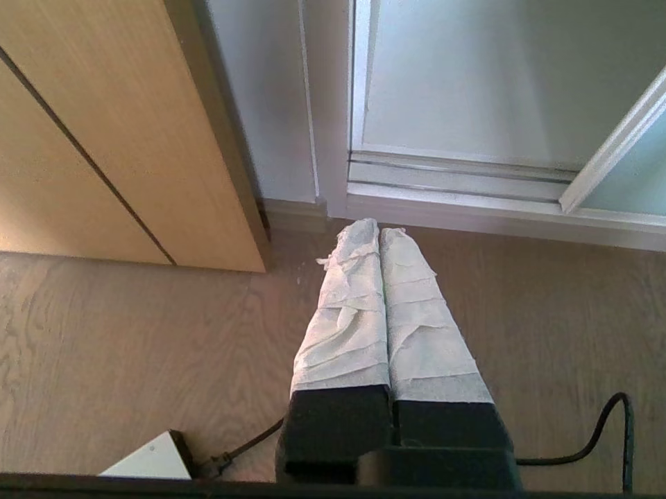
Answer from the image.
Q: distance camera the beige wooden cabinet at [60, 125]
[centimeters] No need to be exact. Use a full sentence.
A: The range from the camera to the beige wooden cabinet at [60, 125] is 44 cm.
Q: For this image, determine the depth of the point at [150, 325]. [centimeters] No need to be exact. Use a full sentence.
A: The range from the camera to the point at [150, 325] is 72 cm.
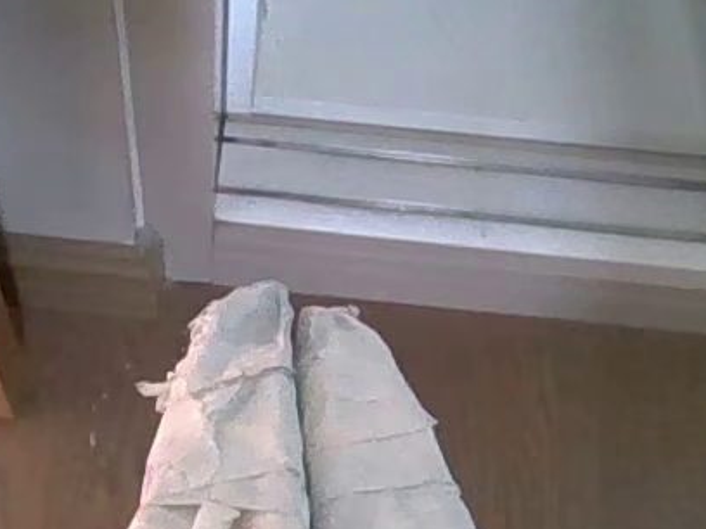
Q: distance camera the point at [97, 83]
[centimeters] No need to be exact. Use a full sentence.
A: The range from the camera to the point at [97, 83] is 61 cm.
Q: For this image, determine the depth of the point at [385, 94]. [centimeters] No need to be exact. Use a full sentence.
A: The range from the camera to the point at [385, 94] is 82 cm.
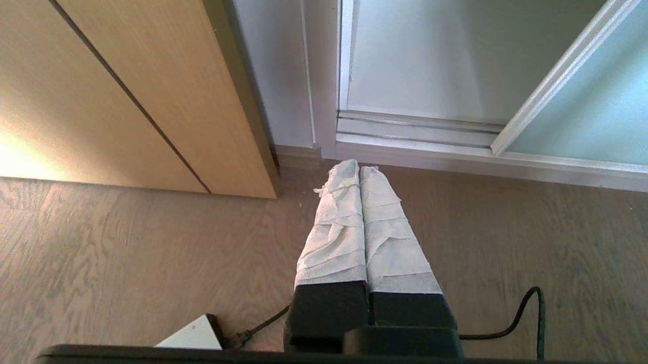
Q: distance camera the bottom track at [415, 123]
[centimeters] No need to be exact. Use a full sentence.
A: The range from the camera to the bottom track at [415, 123] is 78 cm.
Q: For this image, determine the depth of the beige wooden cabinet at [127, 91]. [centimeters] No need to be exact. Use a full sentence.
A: The range from the camera to the beige wooden cabinet at [127, 91] is 44 cm.
